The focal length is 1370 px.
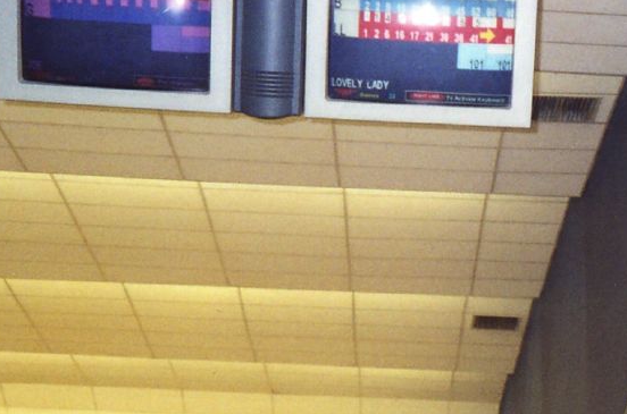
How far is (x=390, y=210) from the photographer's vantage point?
899 cm

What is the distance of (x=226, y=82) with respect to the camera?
320 cm

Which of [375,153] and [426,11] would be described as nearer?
[426,11]

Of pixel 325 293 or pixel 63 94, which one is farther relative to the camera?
pixel 325 293

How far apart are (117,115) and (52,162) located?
2.99 ft

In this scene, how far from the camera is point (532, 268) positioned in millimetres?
9742

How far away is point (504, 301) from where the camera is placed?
1077cm

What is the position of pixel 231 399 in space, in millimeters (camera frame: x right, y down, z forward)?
(-840, 1979, 14095)

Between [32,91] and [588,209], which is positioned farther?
[588,209]

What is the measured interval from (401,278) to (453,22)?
23.2 feet

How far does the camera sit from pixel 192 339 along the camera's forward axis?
12267 mm

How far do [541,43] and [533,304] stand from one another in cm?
511

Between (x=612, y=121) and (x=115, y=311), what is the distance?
5941 millimetres

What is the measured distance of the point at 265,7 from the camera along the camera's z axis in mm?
3191

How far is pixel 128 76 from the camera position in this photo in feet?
10.7

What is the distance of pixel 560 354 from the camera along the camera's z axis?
8558mm

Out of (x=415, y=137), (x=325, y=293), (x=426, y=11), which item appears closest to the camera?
(x=426, y=11)

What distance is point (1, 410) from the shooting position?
14.5 metres

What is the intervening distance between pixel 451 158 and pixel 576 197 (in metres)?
1.07

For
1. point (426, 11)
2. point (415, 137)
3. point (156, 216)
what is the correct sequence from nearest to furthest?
1. point (426, 11)
2. point (415, 137)
3. point (156, 216)

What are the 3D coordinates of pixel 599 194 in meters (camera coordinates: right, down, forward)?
(1.53, -0.07, 7.24)

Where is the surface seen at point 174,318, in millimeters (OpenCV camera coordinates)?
(-1172, 949, 11782)

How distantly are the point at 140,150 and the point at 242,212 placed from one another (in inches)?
56.0
